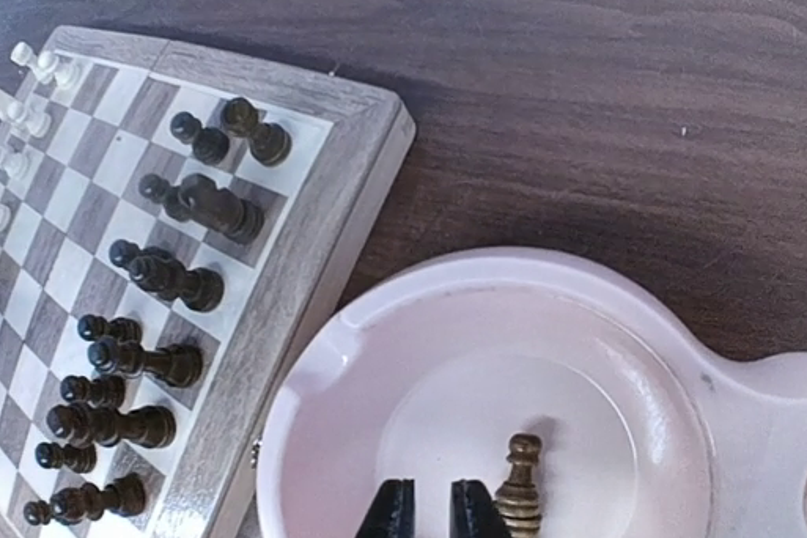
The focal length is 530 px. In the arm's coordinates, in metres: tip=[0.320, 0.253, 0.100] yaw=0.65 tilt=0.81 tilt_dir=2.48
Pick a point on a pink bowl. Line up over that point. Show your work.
Pink bowl: pixel (707, 373)
Spot straight below the gripper: (499, 462)
Offset right in the image ≈ 0.063 m
Offset up in the image ≈ 0.023 m
Image right, in the arm's axes = (cos(yaw), sin(yaw)) = (cos(0.65), sin(0.65)) = (0.796, 0.605)
Image up, in the arm's axes = (-sin(yaw), cos(yaw)) = (-0.605, 0.796)
Move = offset right × image right + offset up × image up = 0.063 × (0.796, 0.605) + 0.023 × (-0.605, 0.796) = (0.036, 0.056) m
New position = tip + move = (0.320, 0.253) + (0.036, 0.056) = (0.356, 0.309) m
Distance to move = √(0.036² + 0.056²) = 0.067 m
Lined up to begin with (within 0.02 m)? 0.067 ≥ 0.02, so no
